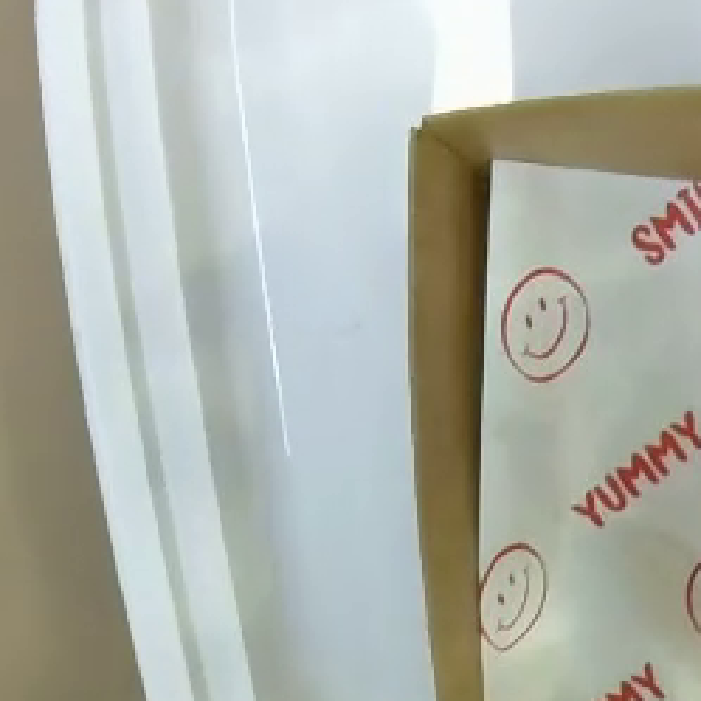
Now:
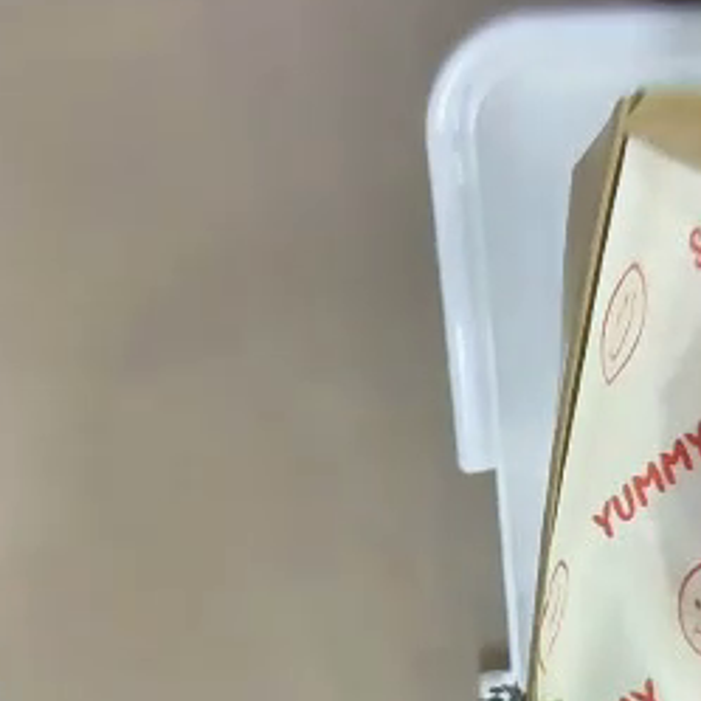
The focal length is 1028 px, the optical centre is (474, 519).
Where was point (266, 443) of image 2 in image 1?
out of view
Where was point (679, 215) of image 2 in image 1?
moved
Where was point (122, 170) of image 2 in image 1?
out of view
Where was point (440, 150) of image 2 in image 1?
[58, 49]
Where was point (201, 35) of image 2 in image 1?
out of view
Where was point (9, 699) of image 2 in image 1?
out of view
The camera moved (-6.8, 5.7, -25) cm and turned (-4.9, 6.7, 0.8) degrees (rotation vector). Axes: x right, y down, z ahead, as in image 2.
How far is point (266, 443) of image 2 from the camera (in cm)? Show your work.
Match in image 1: out of view, so can't triangulate
Depth by eye: about 44.2 cm
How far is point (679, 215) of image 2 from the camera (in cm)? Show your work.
Match in image 1: it moved, so can't triangulate
Depth by eye: about 14.7 cm
